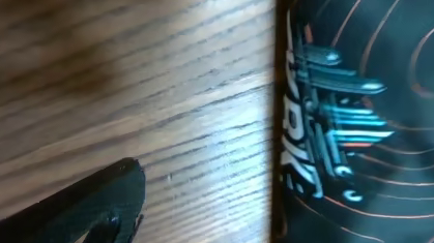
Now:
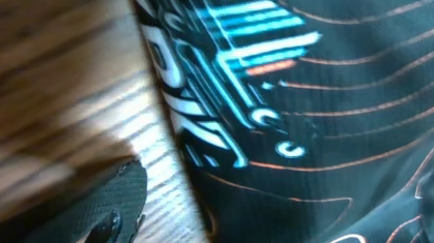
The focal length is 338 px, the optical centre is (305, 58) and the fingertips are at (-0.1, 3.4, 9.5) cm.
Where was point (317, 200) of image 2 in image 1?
[359, 234]
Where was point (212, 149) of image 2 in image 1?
[303, 181]
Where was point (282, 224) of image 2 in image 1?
out of view
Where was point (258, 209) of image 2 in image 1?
[317, 228]
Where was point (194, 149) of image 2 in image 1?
[291, 177]
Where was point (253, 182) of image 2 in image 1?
[321, 209]
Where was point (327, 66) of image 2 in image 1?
[390, 152]
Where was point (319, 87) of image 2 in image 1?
[383, 162]
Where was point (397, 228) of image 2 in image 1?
out of view
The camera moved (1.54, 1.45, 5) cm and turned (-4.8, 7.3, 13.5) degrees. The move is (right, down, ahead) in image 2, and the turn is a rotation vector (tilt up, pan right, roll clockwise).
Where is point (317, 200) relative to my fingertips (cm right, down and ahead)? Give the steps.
In image 1: (359, 234)
Lens distortion: small
With the camera's turn undone = (359, 234) rotated by (4.8, -7.3, -13.5) degrees = (349, 185)
Disparity in x = 349 − 317 = 32 px
Pixels from centre = 349 − 305 = 44 px
Depth = (focal length × move right − pixels from centre × move ahead) ÷ disparity = (338 × 1.54 − 44 × 5) ÷ 32 = (520.52 − 220) ÷ 32 = 300.52 ÷ 32 = 9.4 cm
Right of the camera = (x − centre x) × depth ÷ focal length = (317 − 305) × 9.4 ÷ 338 = 0.3 cm
Down from the camera = (y − centre y) × depth ÷ focal length = (200 − 58) × 9.4 ÷ 338 = 3.9 cm
Offset = (right, down, depth) − fingertips = (0.3, 3.9, 9.4) − (-0.1, 3.4, 9.5) = (0.4, 0.5, -0.1) cm
Is that point where the fingertips would close? yes
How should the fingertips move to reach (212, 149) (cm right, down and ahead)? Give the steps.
In image 1: (303, 181)
Lens distortion: small
With the camera's turn undone = (303, 181) rotated by (4.8, -7.3, -13.5) degrees = (286, 153)
Disparity in x = 286 − 212 = 74 px
Pixels from centre = 286 − 305 = -19 px
Depth = (focal length × move right − pixels from centre × move ahead) ÷ disparity = (338 × 1.54 − (-19) × 5) ÷ 74 = (520.52 − (-95)) ÷ 74 = 615.52 ÷ 74 = 8.3 cm
Right of the camera = (x − centre x) × depth ÷ focal length = (212 − 305) × 8.3 ÷ 338 = -2.3 cm
Down from the camera = (y − centre y) × depth ÷ focal length = (149 − 58) × 8.3 ÷ 338 = 2.2 cm
Offset = (right, down, depth) − fingertips = (-2.3, 2.2, 8.3) − (-0.1, 3.4, 9.5) = (-2.2, -1.2, -1.2) cm
Is that point where the fingertips would close? maybe
